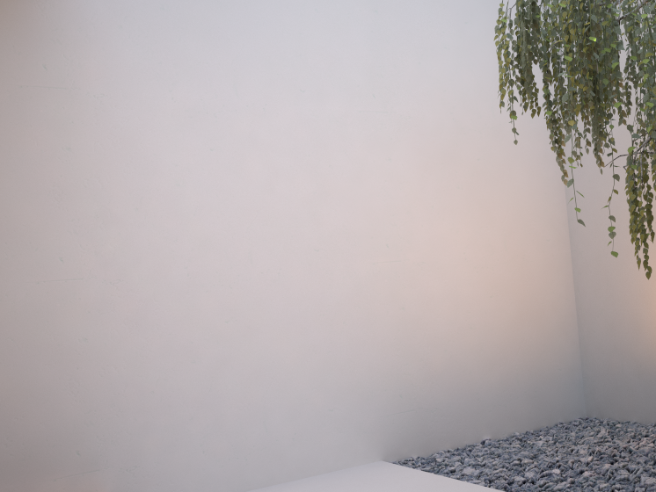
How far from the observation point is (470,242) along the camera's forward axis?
4.61 metres

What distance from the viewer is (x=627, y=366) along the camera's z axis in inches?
170

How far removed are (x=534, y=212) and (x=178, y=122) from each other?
7.00 feet

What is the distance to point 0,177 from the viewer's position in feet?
12.8

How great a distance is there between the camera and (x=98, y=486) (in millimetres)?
3824

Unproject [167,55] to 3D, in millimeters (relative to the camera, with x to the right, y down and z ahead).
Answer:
(-749, -927, 4189)

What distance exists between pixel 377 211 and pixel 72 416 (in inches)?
69.8

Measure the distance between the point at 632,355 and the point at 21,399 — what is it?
3116 millimetres

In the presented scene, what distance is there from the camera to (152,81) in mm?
4150

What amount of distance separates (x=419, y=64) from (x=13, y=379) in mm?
2620

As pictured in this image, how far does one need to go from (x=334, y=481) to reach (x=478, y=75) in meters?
2.61

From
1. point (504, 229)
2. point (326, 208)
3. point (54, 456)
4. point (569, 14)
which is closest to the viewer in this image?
point (569, 14)

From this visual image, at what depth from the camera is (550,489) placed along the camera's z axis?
9.92 feet

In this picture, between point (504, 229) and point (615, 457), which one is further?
point (504, 229)

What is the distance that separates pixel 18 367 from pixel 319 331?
51.3 inches

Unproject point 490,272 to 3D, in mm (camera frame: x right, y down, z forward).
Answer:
(983, 160, 4628)

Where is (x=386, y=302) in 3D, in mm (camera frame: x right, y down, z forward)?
(328, 323, 4382)

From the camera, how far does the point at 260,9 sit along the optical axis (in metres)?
4.38

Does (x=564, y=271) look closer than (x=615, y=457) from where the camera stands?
No

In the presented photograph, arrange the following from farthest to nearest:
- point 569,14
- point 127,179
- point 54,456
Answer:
point 127,179, point 54,456, point 569,14

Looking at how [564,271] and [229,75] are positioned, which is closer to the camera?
[229,75]

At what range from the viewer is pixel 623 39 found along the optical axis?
14.1ft

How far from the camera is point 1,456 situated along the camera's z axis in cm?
374
